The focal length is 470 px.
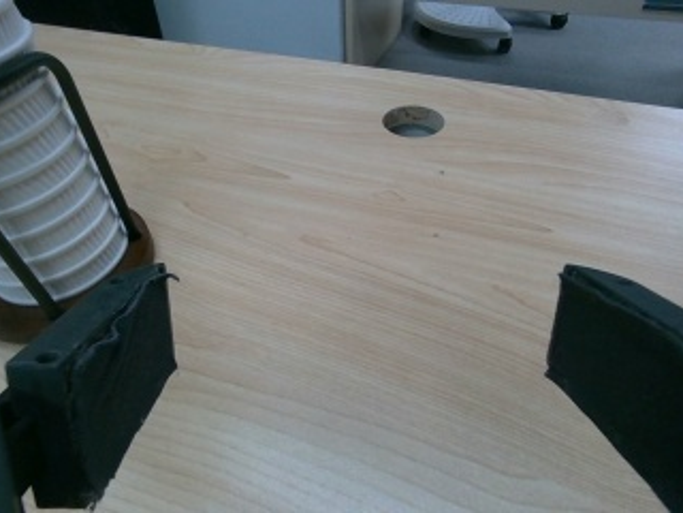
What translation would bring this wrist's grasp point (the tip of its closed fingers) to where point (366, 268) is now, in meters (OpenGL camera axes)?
(0.011, 0.000, -0.157)

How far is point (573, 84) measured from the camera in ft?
5.46

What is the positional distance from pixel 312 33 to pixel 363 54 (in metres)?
0.22

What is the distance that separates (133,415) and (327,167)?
0.28 meters

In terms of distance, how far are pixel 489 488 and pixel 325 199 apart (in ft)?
0.64

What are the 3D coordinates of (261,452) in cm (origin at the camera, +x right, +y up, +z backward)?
(-3.5, -8.4, -19.9)

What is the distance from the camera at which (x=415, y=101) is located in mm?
406

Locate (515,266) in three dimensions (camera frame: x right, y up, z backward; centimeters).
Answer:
(9.8, -0.5, -26.8)

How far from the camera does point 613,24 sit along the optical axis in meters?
2.02

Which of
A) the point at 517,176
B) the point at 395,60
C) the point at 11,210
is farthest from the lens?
the point at 395,60

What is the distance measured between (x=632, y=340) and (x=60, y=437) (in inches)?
3.43

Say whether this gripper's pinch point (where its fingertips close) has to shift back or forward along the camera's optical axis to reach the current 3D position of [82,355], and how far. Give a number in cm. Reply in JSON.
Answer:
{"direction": "back", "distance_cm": 4.9}

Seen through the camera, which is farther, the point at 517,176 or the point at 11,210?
the point at 517,176

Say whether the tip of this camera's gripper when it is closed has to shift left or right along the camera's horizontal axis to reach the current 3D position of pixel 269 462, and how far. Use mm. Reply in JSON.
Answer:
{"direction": "left", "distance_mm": 34}

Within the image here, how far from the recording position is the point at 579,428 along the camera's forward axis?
20.3cm

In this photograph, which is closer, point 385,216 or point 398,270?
point 398,270

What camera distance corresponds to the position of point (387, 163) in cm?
34.0

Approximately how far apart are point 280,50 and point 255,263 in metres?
1.55

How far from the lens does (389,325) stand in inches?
9.54

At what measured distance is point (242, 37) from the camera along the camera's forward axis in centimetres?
164.5

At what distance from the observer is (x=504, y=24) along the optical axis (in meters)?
1.81

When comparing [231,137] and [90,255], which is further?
[231,137]

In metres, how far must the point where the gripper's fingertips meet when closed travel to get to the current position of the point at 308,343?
0.13

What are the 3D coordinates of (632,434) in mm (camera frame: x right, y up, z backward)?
(48, -29, -78)

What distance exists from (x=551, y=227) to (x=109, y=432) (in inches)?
10.95

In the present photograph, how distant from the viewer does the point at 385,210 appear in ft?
1.00

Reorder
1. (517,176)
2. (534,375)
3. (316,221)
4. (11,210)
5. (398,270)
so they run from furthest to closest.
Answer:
(517,176), (316,221), (398,270), (534,375), (11,210)
